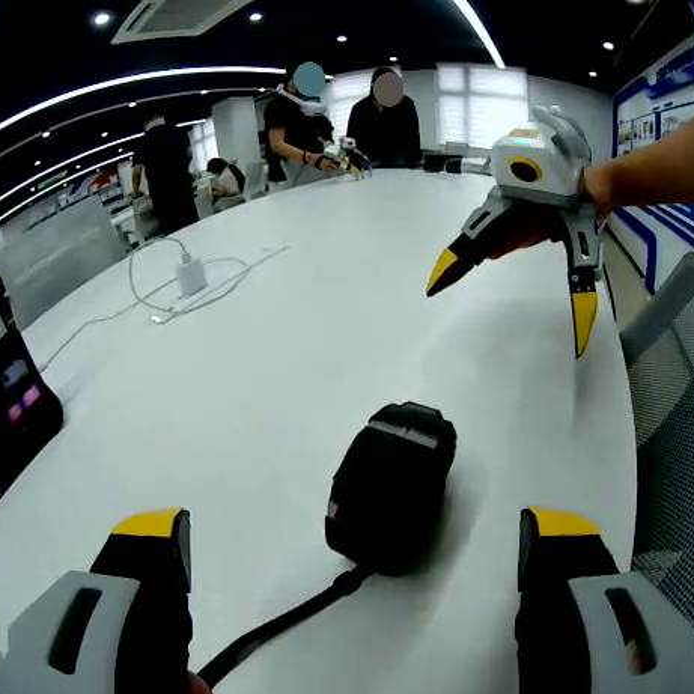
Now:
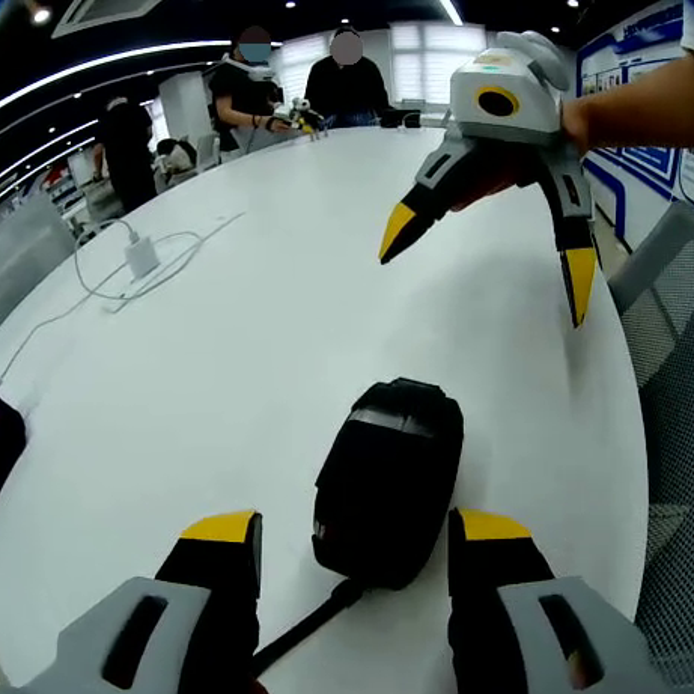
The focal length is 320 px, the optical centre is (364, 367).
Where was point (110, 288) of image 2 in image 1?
[159, 299]
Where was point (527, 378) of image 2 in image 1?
[534, 410]
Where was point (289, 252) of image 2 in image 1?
[330, 286]
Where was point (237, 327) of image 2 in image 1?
[278, 348]
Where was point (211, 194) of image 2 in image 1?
[259, 224]
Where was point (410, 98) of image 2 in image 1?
[453, 141]
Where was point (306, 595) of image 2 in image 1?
[313, 576]
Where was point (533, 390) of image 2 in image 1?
[538, 421]
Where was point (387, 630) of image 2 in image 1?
[381, 618]
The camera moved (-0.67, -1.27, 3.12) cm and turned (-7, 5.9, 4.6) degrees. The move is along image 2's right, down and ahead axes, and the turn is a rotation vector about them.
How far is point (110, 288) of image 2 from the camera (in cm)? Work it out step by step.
Match in image 1: (159, 299)
Lens distortion: too large to triangulate
Depth by eye ≈ 38.4 cm
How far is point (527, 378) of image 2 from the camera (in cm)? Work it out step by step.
Match in image 1: (534, 410)
Lens distortion: too large to triangulate
Depth by eye ≈ 22.0 cm
